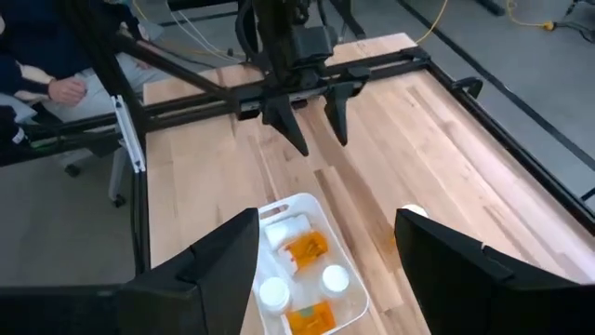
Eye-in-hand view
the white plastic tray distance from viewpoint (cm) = 46.9
